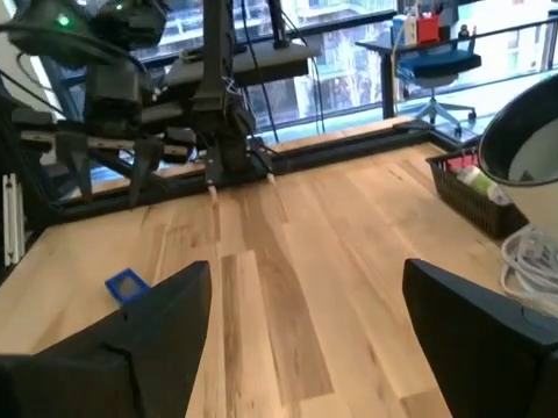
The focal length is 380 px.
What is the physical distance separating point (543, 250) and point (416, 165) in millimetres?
303

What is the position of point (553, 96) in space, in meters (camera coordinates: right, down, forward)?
(0.222, -0.091, 0.299)

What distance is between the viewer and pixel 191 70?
1150 millimetres

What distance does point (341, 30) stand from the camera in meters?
3.306

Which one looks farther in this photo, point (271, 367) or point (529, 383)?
point (271, 367)

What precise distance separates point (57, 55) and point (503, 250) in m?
0.502

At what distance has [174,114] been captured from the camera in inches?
42.70

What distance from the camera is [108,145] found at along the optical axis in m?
0.411

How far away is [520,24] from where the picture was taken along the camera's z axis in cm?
229.0

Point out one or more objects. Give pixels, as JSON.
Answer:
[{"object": "white cable", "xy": [557, 280]}]

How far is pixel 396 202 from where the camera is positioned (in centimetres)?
53.4

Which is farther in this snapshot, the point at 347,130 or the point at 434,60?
the point at 434,60

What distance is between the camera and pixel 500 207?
15.55 inches

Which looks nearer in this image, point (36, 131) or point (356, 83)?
point (36, 131)

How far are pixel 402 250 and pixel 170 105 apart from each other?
0.927 meters

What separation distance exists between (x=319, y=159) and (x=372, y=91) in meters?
3.169

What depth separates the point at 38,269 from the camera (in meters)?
0.539

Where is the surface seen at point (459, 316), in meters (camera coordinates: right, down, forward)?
(0.038, 0.023, 0.079)
